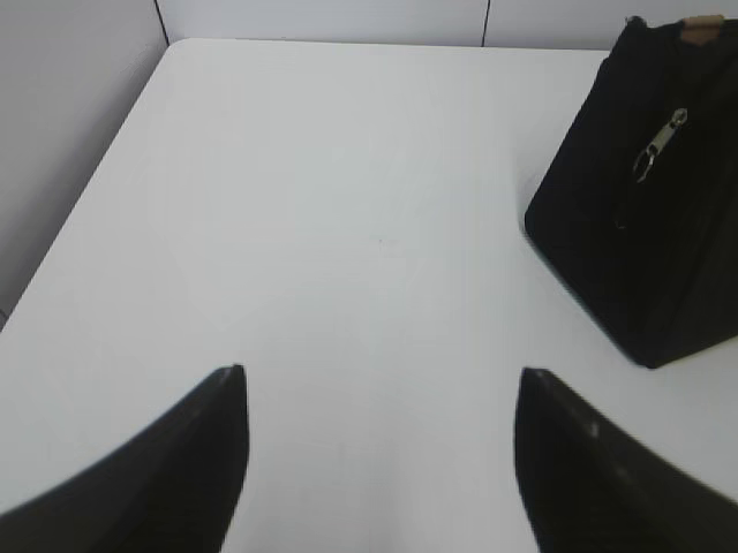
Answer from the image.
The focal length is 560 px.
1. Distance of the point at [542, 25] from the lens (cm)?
Roughly 63.0 centimetres
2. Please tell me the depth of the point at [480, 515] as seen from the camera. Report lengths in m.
Roughly 0.289 metres
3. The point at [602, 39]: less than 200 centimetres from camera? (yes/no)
Yes
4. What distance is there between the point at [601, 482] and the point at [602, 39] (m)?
Roughly 0.667 metres
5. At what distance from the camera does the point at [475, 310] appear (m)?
Roughly 0.380 metres
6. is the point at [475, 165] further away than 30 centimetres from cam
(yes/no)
Yes
